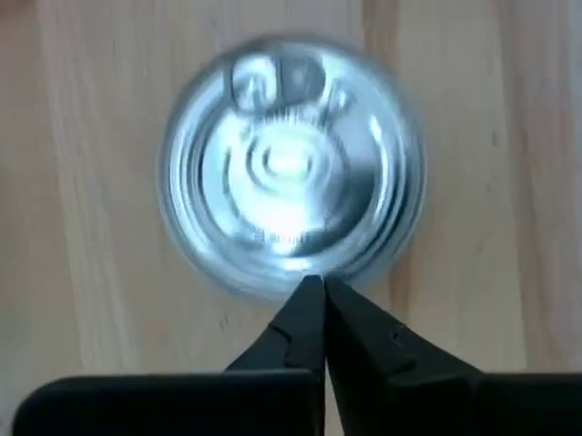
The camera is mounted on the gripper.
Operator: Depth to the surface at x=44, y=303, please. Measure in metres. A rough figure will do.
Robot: It's roughly 0.18 m from the lens.
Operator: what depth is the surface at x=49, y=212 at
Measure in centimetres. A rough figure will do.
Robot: Roughly 18 cm.
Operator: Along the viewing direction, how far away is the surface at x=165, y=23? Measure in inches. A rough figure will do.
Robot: Depth: 7 in.
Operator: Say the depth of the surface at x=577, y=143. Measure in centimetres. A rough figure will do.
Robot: I'd say 15 cm.
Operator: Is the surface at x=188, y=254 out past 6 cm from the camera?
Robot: Yes
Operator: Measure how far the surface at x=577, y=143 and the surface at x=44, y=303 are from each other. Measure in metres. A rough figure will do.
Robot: 0.24 m
